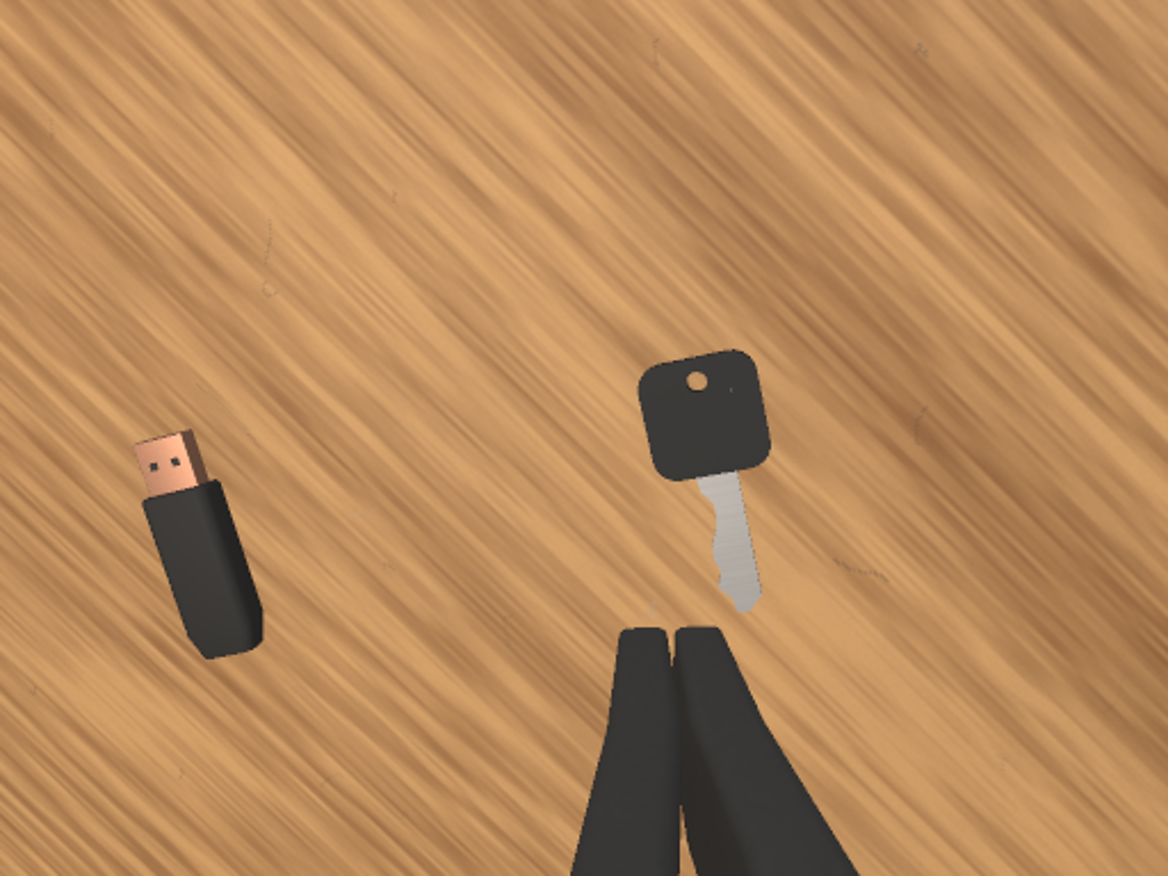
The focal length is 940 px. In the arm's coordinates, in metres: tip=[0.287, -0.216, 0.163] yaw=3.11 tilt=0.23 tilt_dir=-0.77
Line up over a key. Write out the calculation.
Key: at (712, 448)
Where the gripper would land: (697, 516)
Offset right in the picture: about 0.003 m
Offset up in the picture: about 0.015 m
Picture right, in the arm's axes = (cos(yaw), sin(yaw)) = (cos(3.11), sin(3.11)) = (-1.000, 0.032)
Picture up, in the arm's axes = (-sin(yaw), cos(yaw)) = (-0.032, -1.000)
Move = offset right * picture right + offset up * picture up = 0.003 * (-1.000, 0.032) + 0.015 * (-0.032, -1.000) = (-0.003, -0.015) m
Target = tip + move = (0.287, -0.216) + (-0.003, -0.015) = (0.284, -0.231) m
Length of the move = sqrt((-0.003)^2 + (-0.015)^2) = 0.015 m
Lined up before moving (within 0.02 m)? 0.015 < 0.02, so yes
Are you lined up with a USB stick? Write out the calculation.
USB stick: at (199, 548)
Where the gripper would land: (697, 516)
Offset right in the picture: about -0.105 m
Offset up in the picture: about -0.007 m
Picture right, in the arm's axes = (cos(yaw), sin(yaw)) = (cos(3.11), sin(3.11)) = (-1.000, 0.032)
Picture up, in the arm's axes = (-sin(yaw), cos(yaw)) = (-0.032, -1.000)
Move = offset right * picture right + offset up * picture up = -0.105 * (-1.000, 0.032) + (-0.007) * (-0.032, -1.000) = (0.105, 0.004) m
Target = tip + move = (0.287, -0.216) + (0.105, 0.004) = (0.392, -0.212) m
Length of the move = sqrt(0.105^2 + 0.004^2) = 0.105 m
Lined up (within 0.02 m)? 0.105 >= 0.02, so no
